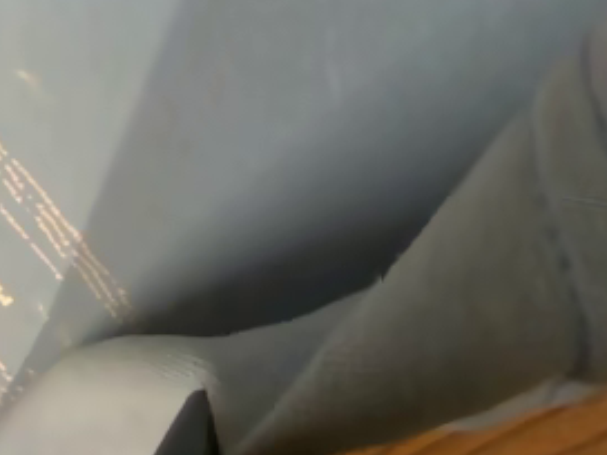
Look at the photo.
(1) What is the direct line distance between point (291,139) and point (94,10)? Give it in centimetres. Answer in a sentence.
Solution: It comes to 7.2 cm.
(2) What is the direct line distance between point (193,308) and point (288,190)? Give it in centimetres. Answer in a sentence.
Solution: It comes to 8.2 cm.
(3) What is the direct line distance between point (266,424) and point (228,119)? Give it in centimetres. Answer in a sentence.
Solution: It comes to 13.6 cm.
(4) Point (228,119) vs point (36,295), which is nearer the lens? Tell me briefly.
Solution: Point (228,119), I think.
